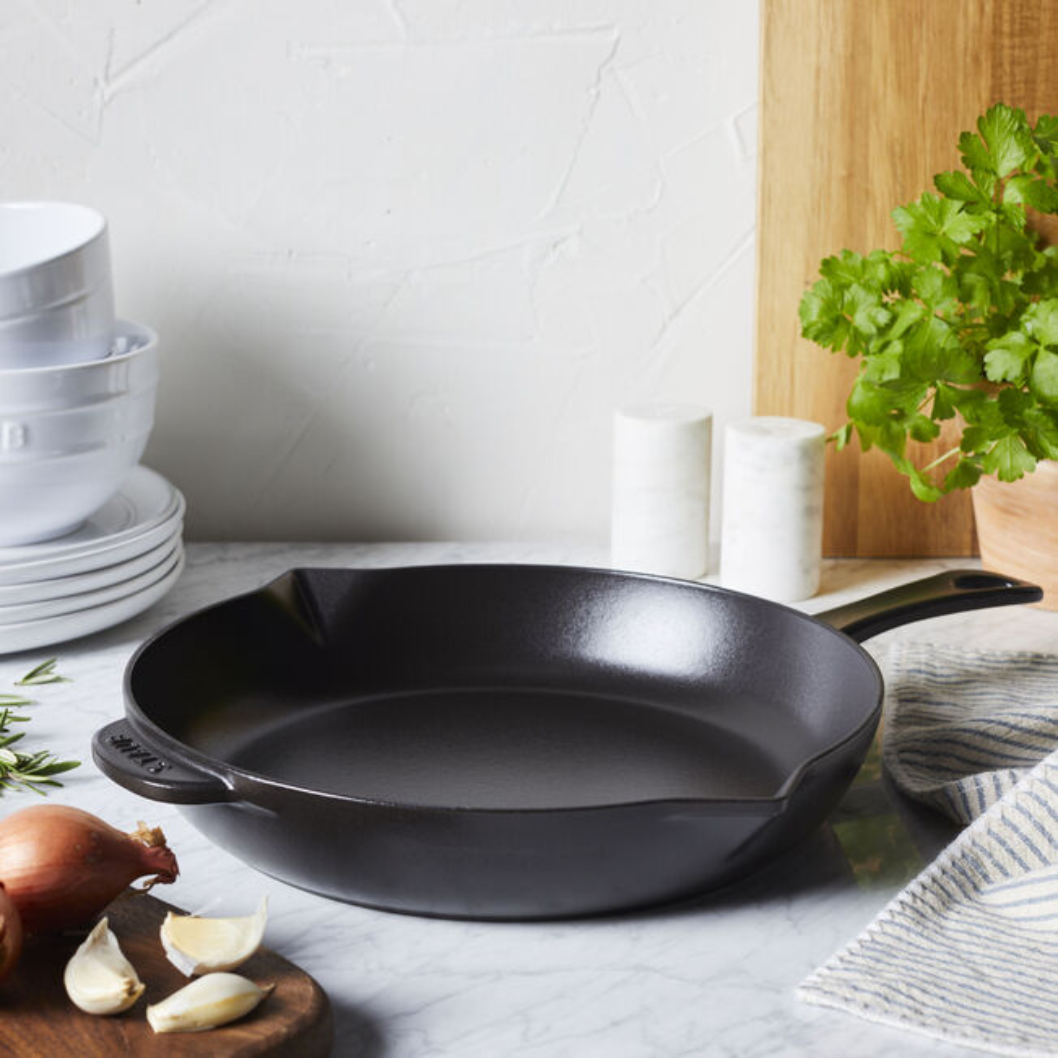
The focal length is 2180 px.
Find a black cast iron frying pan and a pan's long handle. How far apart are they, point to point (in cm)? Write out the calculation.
Black cast iron frying pan: at (509, 728), depth ≈ 90.6 cm
Pan's long handle: at (928, 600), depth ≈ 89.6 cm
Gap across the image ≈ 18.0 cm
Depth gap = 90.6 - 89.6 = 1.0 cm
Straight-line distance = √(gap across the image² + depth gap²) = √(18.0² + 1.0²) = 18.0 cm
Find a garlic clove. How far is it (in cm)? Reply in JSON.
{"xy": [207, 1003], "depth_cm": 69.0}
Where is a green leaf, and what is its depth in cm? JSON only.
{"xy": [935, 228], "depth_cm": 99.9}
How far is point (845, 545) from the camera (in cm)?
115.8
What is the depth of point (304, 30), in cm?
110.9
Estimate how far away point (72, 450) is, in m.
0.990
